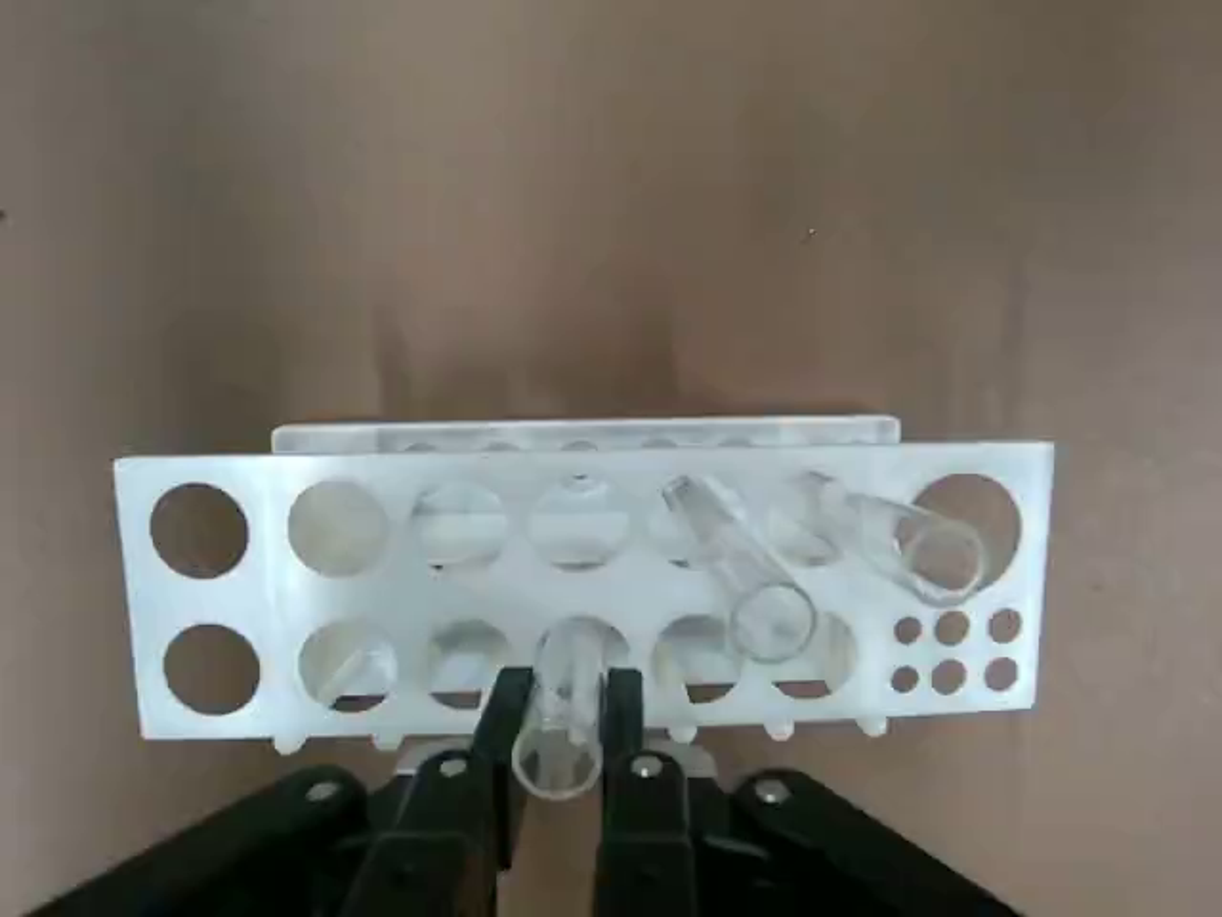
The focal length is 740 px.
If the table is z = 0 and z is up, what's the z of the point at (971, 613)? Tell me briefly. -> Its height is 9.3 cm.
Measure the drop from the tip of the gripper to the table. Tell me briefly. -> I'd estimate 11.6 cm.
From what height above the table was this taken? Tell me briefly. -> It's 26.4 cm up.
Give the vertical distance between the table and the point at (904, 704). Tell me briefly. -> It's 9.3 cm up.
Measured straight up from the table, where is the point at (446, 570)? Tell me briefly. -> Its height is 9.5 cm.
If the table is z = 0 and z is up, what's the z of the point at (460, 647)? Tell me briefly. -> It's 9.2 cm up.
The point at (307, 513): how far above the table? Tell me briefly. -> Its height is 9.2 cm.
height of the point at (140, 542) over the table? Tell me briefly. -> Its height is 9.4 cm.
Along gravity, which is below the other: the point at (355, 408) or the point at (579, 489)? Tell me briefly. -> The point at (355, 408) is lower.
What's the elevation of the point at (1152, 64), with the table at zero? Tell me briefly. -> It's 0.0 cm up.
